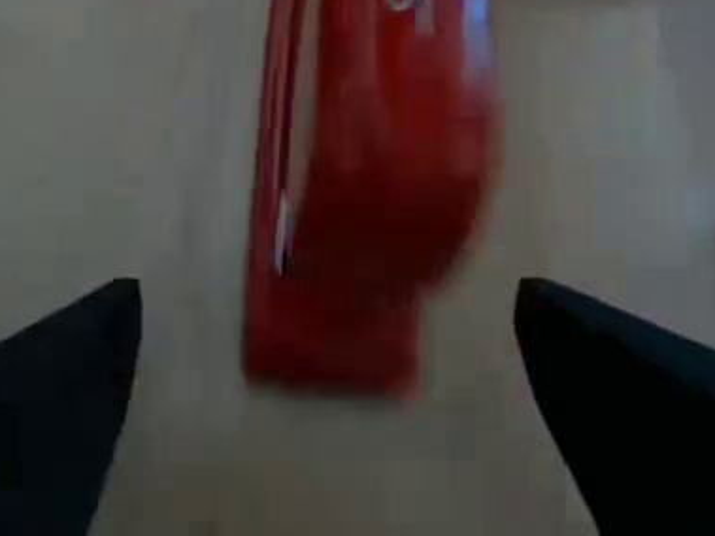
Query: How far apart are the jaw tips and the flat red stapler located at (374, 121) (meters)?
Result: approx 0.037 m
